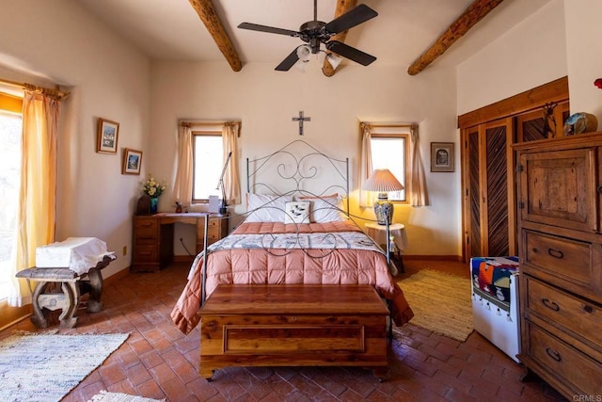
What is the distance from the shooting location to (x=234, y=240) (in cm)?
230

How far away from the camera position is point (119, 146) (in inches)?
135

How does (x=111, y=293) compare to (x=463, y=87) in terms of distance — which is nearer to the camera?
(x=111, y=293)

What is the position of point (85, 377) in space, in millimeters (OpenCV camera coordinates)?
(-1398, 1139, 1631)

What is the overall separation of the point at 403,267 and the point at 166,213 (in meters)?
3.74

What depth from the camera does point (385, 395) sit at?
4.88 feet

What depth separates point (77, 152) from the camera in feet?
9.09

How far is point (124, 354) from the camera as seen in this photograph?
1854 mm

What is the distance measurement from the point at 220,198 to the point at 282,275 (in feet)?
7.84

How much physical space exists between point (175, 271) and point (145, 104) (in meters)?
2.62

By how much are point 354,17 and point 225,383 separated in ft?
8.67

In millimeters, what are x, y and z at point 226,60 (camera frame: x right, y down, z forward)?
(-1207, -2261, 4062)

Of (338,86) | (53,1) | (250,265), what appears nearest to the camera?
(250,265)

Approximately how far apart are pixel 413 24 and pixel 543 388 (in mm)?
3601

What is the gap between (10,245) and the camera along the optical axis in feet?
7.58

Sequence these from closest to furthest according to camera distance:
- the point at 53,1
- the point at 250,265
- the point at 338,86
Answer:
the point at 250,265, the point at 53,1, the point at 338,86

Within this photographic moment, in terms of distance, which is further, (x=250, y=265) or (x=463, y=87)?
(x=463, y=87)

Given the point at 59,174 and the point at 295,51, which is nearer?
the point at 295,51

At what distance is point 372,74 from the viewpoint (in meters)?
4.16

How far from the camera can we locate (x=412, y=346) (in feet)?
6.40

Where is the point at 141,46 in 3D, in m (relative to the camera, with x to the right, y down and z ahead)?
(-2.33, -2.25, 3.68)

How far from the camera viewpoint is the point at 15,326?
7.22ft

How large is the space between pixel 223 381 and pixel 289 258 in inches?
35.8
